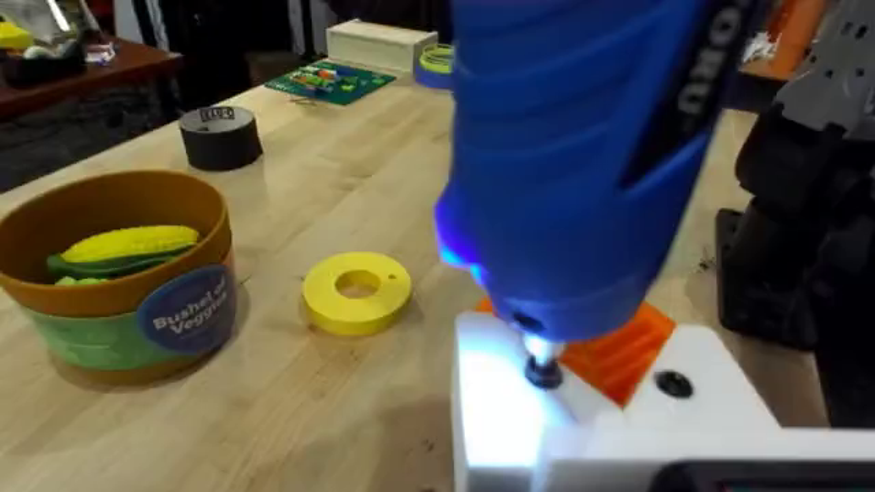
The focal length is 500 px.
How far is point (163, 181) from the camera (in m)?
0.382
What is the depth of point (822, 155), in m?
0.358
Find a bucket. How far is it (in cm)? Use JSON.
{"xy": [130, 315], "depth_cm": 29.2}
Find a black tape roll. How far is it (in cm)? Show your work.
Position in the image: (220, 137)
Edge pixels: (184, 145), (257, 130)
Span in the image = √((257 - 184)² + (145 - 130)²) = 75 px
Physical span ≈ 8.4 cm
Depth = focal length · physical span / span in the image = 500 · 8.4 / 75 = 56.0 cm
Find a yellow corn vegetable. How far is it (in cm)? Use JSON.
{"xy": [126, 249], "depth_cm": 34.3}
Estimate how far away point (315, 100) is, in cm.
78.4
